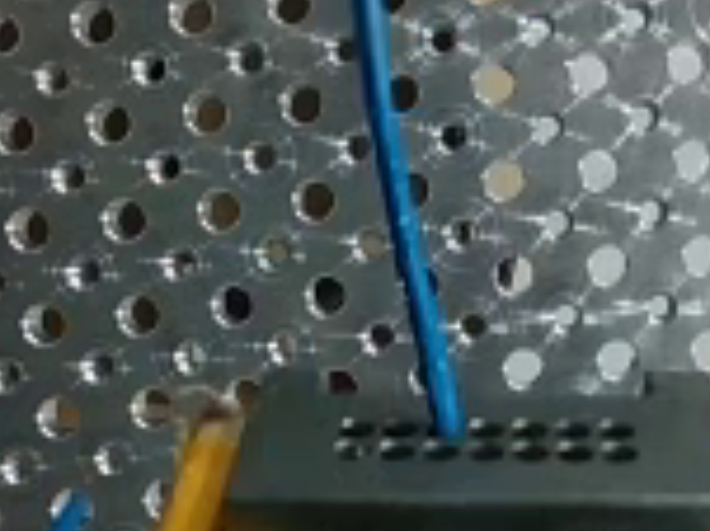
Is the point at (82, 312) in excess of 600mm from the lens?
No

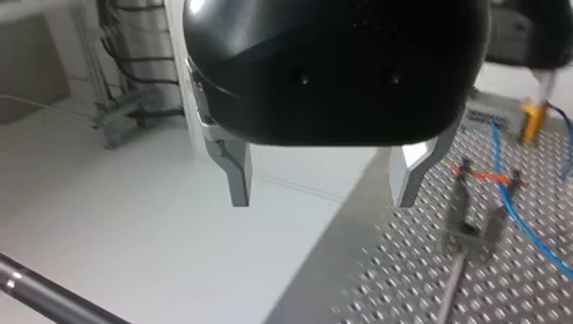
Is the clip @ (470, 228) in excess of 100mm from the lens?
Yes

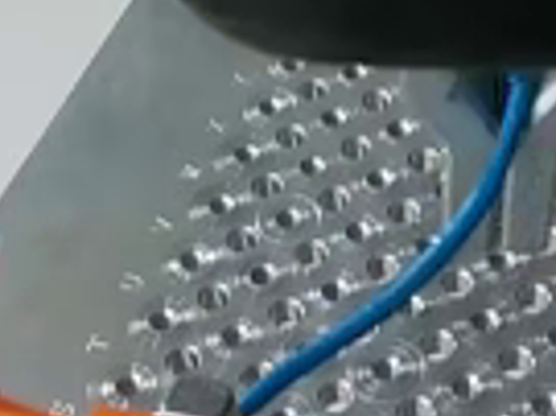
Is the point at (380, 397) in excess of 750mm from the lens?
No

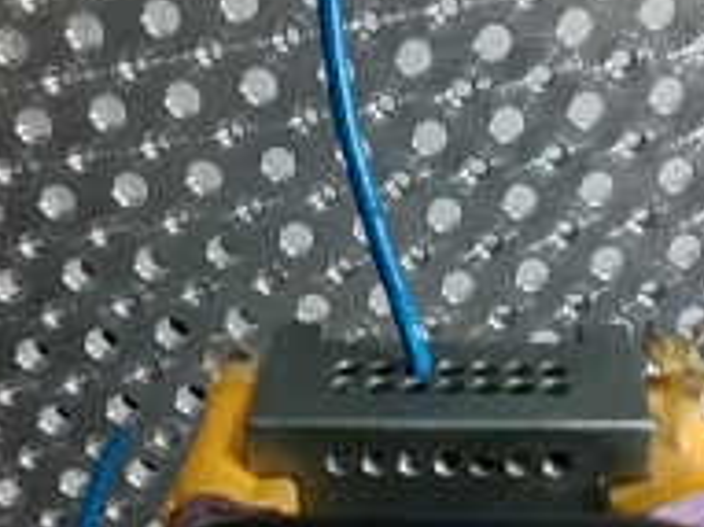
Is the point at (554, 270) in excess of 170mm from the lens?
Yes

